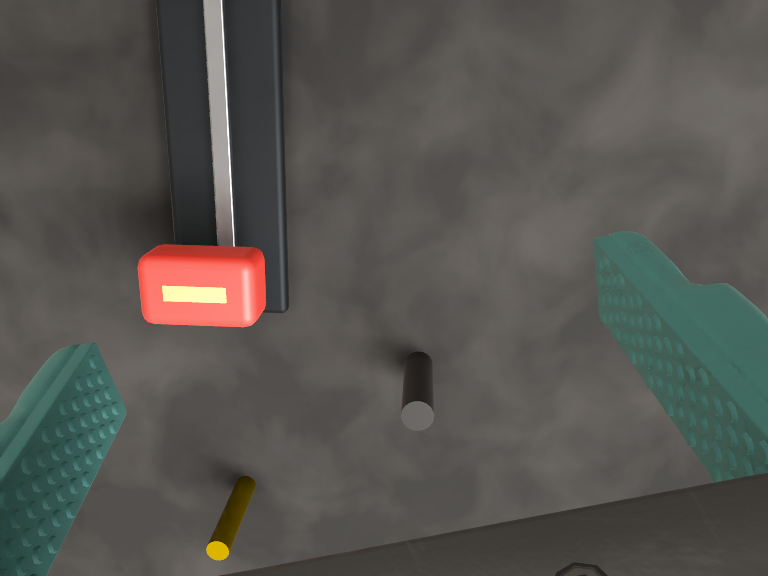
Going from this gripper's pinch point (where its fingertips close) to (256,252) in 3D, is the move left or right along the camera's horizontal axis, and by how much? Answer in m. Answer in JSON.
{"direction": "left", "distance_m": 0.042}

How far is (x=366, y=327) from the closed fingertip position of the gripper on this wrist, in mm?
162

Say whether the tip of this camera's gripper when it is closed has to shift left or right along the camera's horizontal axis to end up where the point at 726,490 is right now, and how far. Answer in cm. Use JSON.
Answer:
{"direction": "right", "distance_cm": 3.9}

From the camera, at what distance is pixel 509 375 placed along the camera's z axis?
1.041ft

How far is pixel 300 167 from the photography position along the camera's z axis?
11.53 inches

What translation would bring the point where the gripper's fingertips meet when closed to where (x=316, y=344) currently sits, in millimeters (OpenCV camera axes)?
(-24, 17, 166)

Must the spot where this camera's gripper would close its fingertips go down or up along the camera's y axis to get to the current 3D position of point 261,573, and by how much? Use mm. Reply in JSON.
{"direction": "down", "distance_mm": 18}

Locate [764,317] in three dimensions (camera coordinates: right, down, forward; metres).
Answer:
(0.060, 0.005, 0.106)

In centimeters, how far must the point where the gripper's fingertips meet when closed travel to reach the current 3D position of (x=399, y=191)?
15.1

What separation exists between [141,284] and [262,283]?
0.147 feet

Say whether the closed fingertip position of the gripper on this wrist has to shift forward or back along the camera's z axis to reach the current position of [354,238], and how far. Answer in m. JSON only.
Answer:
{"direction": "forward", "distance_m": 0.149}

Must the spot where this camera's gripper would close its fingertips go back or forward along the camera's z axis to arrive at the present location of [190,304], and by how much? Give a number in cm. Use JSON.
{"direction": "forward", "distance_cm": 10.3}

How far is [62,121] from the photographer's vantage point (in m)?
0.293

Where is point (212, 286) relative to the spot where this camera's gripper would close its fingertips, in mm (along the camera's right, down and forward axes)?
(-56, -10, 100)

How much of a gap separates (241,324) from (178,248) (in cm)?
3.9

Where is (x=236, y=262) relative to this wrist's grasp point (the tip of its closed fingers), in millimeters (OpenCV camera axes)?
(-47, -18, 98)

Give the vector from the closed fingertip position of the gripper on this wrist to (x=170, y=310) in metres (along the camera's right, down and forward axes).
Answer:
(-0.073, -0.001, 0.104)

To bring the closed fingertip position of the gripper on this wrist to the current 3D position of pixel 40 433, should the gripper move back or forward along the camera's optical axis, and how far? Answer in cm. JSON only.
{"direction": "back", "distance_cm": 2.9}

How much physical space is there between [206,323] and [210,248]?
29mm

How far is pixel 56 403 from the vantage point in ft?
0.427
